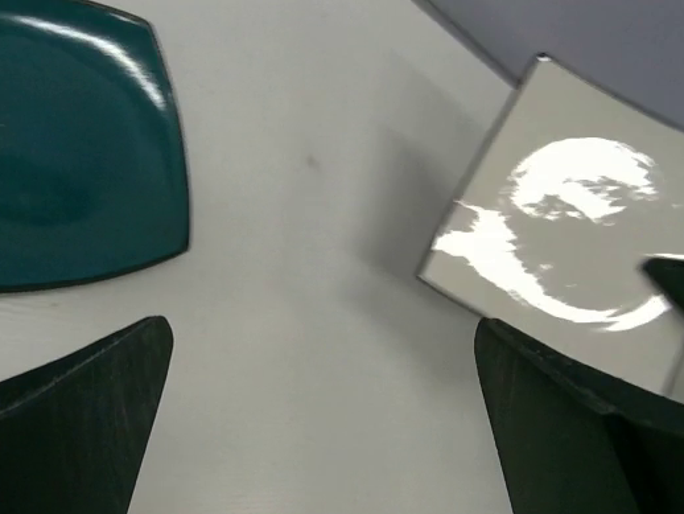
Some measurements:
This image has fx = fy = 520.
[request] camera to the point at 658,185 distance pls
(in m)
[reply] 0.410 m
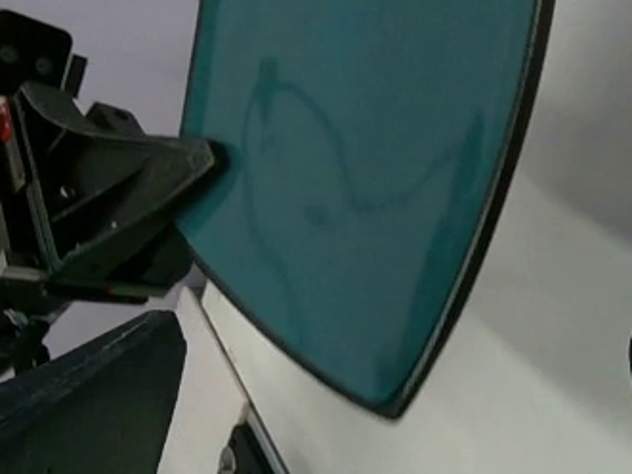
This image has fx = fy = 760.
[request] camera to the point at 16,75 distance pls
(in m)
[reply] 0.371 m
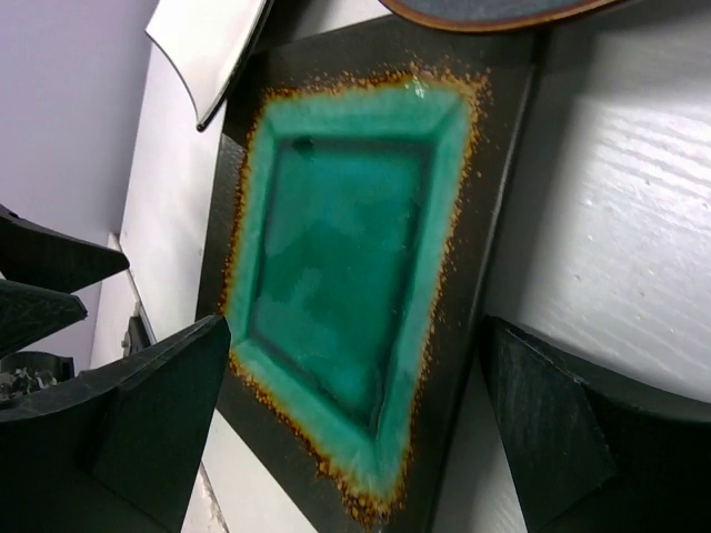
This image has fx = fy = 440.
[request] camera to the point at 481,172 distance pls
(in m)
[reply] 0.133 m
